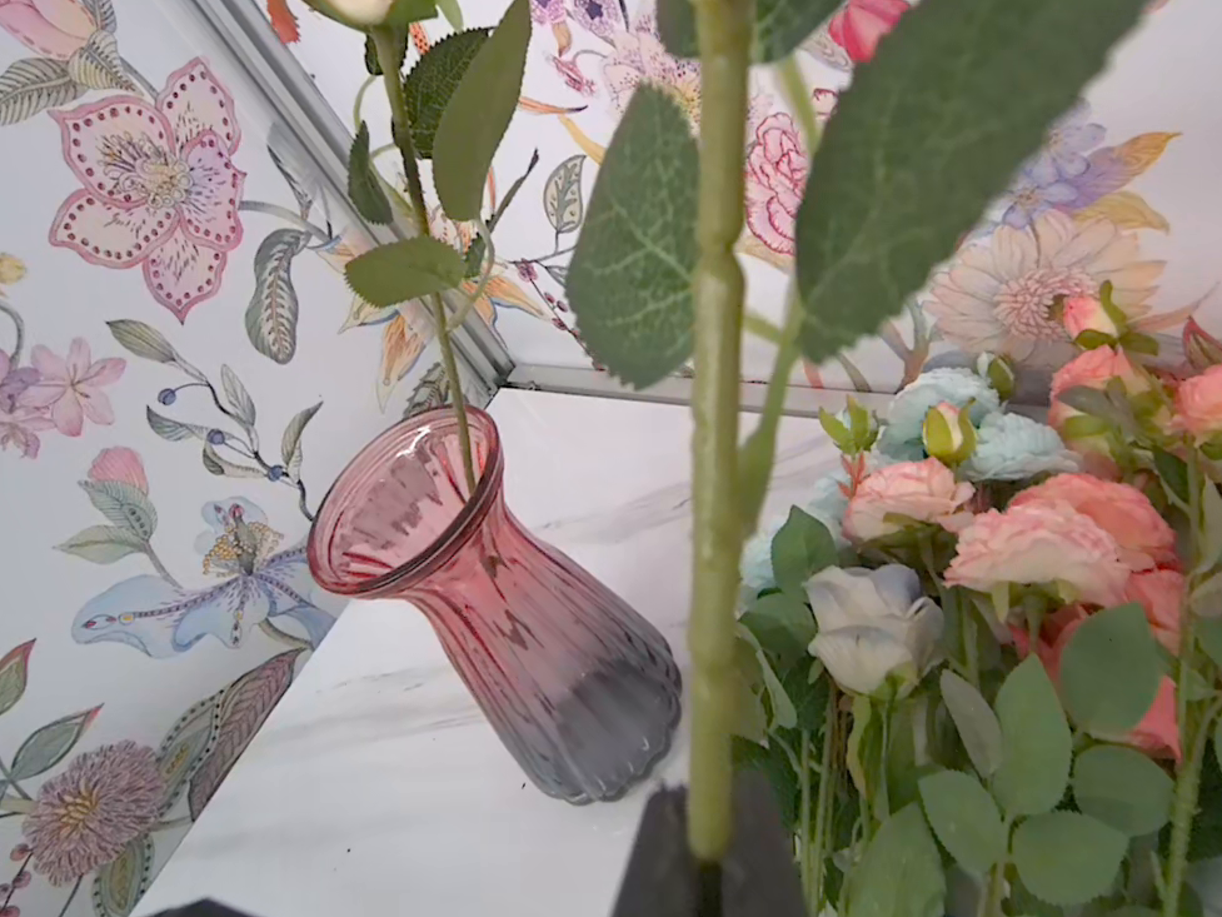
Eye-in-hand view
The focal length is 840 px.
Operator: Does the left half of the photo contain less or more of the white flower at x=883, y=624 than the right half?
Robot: Less
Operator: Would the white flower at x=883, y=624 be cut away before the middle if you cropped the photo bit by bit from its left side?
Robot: No
